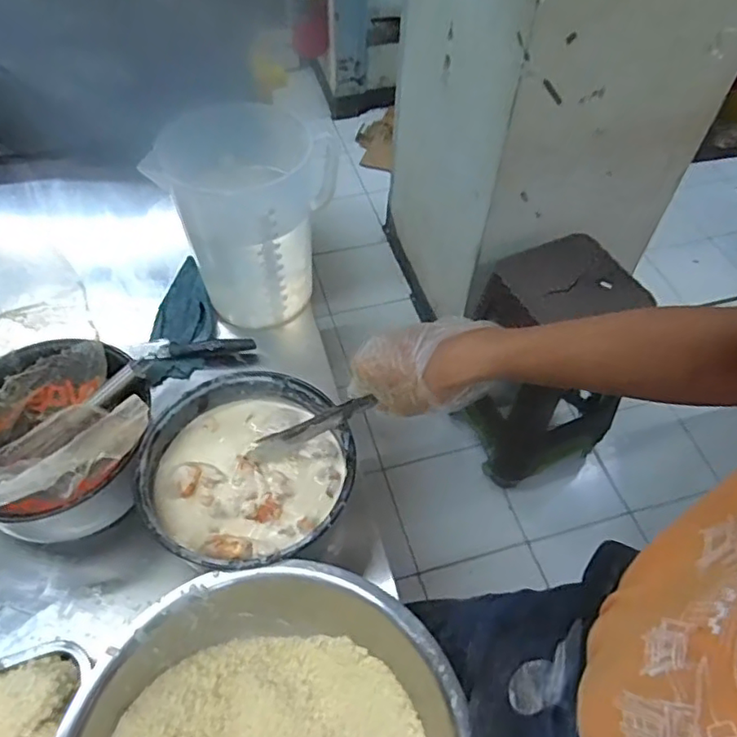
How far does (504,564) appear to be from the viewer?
145.0 centimetres

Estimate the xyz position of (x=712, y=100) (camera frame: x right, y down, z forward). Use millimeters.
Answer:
(732, -571, 1273)

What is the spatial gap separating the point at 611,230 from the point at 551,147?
0.936ft

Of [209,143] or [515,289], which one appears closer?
[209,143]

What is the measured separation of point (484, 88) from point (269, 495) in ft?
3.174

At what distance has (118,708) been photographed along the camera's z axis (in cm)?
54.1

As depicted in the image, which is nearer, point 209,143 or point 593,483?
point 209,143

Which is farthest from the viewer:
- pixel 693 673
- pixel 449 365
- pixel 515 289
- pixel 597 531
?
pixel 597 531

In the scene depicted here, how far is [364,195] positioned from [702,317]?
6.186 feet

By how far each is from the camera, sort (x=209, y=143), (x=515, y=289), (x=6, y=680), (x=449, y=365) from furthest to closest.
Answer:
(x=515, y=289)
(x=209, y=143)
(x=6, y=680)
(x=449, y=365)

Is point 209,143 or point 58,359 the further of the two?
point 209,143

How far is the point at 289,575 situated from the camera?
1.929 ft

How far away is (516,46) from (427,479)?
100.5 centimetres

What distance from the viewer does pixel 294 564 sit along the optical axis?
58.9cm

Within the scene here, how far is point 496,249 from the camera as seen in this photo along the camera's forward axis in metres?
1.382

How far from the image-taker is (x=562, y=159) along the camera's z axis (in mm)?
1277

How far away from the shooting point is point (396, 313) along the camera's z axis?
1839mm

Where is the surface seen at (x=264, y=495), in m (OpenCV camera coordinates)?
(-0.116, 0.141, 0.666)

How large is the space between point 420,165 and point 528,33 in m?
0.596

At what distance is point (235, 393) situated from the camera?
72.1cm

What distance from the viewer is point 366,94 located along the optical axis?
7.821 feet

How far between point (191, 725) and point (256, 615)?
4.32 inches

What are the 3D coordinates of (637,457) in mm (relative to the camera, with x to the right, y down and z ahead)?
(748, 249, 1663)
